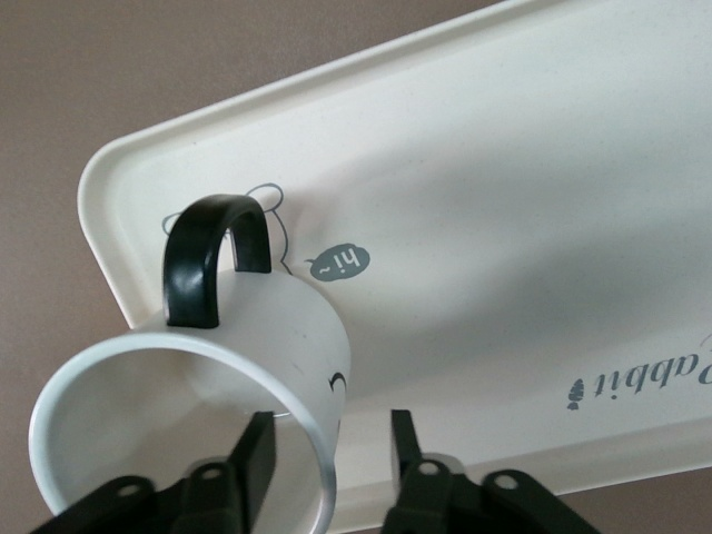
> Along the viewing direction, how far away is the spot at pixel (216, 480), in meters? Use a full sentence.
The distance from the camera to the spot at pixel (216, 480) is 0.112 meters.
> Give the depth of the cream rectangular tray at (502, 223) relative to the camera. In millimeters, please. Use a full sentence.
The range from the camera to the cream rectangular tray at (502, 223) is 187 millimeters.
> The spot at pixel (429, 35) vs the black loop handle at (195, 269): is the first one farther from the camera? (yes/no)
yes
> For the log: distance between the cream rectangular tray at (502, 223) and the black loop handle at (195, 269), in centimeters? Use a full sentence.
The actual distance between the cream rectangular tray at (502, 223) and the black loop handle at (195, 269) is close to 12.8 centimeters.
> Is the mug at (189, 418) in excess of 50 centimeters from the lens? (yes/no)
no
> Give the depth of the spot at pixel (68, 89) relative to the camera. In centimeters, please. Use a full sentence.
The spot at pixel (68, 89) appears at a camera distance of 18.5 centimeters.
